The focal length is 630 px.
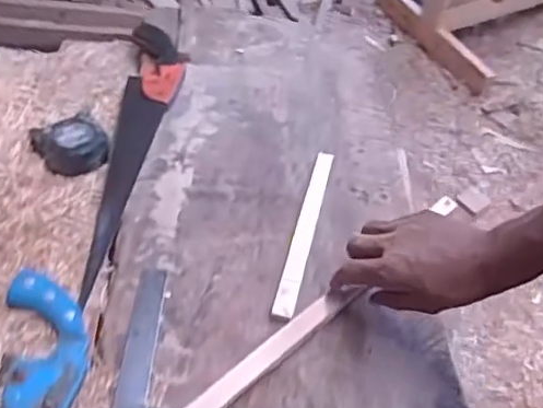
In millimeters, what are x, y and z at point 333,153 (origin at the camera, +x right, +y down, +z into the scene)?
(84, -68, 854)

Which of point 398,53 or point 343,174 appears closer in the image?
point 343,174

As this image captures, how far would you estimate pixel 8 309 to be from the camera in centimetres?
63.6

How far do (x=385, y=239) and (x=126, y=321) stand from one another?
275 mm

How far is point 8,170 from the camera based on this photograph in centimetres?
75.7

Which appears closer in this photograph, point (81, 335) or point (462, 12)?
point (81, 335)

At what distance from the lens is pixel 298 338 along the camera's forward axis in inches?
25.04

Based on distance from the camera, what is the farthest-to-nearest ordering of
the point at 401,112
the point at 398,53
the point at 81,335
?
the point at 398,53
the point at 401,112
the point at 81,335

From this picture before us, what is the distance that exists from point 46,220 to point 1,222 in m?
0.05

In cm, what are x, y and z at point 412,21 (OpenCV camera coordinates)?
(53.5, -69.5, 243.0)

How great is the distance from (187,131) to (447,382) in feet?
1.48

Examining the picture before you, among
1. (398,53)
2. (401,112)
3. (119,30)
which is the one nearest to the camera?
(119,30)

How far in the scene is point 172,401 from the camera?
0.58 metres

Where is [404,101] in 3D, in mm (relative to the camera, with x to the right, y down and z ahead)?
(441, -341, 2113)

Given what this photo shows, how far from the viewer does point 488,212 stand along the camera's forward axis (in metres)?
1.83

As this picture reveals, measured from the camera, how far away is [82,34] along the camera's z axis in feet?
3.46

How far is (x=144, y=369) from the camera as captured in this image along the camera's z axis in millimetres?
600

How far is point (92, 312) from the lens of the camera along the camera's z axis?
2.146 feet

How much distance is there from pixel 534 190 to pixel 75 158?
155.6 centimetres

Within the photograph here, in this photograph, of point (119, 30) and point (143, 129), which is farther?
point (119, 30)

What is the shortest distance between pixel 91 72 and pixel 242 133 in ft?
0.89

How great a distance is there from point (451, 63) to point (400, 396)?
1.90 metres

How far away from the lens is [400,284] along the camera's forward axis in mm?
591
